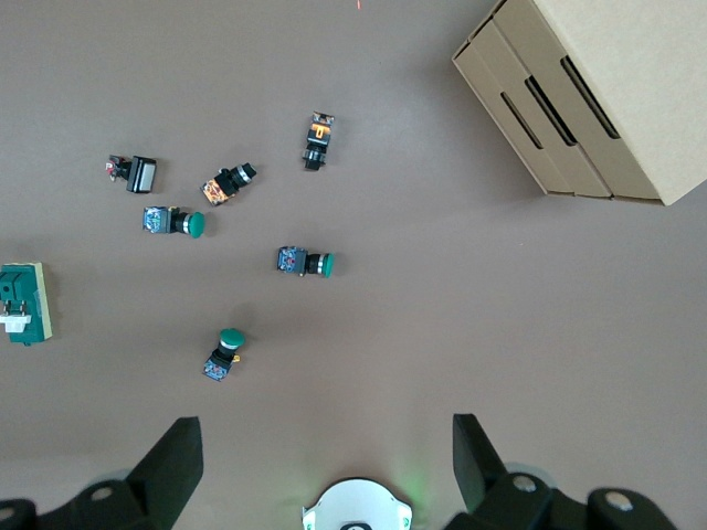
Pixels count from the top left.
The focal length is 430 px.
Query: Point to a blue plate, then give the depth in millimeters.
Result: I can't tell, because I don't see any blue plate.
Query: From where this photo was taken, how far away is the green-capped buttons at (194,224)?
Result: about 609 millimeters
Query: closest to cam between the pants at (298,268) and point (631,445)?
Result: No pants in view, so I can't say.
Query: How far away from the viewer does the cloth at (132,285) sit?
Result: No cloth in view, so I can't say.
